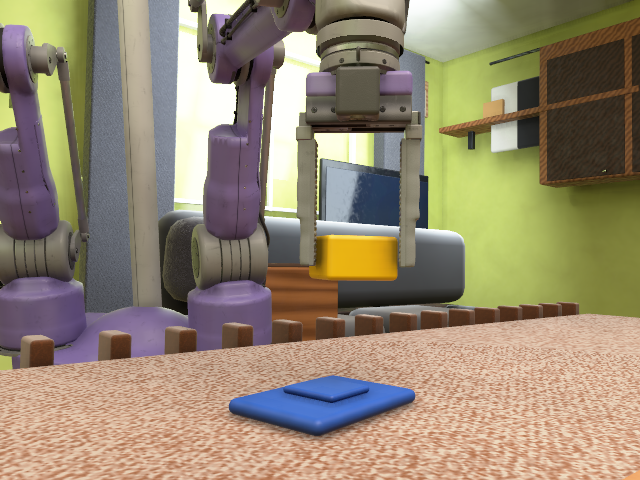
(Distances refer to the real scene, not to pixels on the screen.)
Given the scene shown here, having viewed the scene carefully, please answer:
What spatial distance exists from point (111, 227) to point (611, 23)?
13.707 feet

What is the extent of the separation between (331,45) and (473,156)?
5.39 metres

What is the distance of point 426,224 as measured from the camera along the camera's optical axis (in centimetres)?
469.4

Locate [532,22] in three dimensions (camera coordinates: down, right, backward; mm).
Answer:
(-1892, 1848, -4890)

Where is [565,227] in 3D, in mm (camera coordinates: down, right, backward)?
(-107, 2101, -4811)

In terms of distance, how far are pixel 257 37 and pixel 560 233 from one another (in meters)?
4.71

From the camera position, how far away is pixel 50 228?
96.9 cm

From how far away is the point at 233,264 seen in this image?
929mm

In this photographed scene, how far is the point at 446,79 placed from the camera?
5.85m

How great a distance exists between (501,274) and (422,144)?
4.678 feet

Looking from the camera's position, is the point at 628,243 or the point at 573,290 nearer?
the point at 628,243

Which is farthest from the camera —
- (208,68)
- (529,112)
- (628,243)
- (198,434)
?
(529,112)

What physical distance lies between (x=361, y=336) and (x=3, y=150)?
627mm

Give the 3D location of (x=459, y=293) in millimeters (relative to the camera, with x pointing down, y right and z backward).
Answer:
(364, 948, -3820)

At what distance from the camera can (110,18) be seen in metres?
3.43

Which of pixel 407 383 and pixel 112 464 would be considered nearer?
pixel 112 464

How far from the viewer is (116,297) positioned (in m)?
3.42

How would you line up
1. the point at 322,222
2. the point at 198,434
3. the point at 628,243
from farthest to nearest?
the point at 628,243 > the point at 322,222 > the point at 198,434

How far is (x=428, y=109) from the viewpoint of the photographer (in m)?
5.73

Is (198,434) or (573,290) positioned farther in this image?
(573,290)

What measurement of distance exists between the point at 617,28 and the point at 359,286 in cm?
287.6

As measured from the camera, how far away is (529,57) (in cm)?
513.2

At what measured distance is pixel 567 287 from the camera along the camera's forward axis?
4.78m
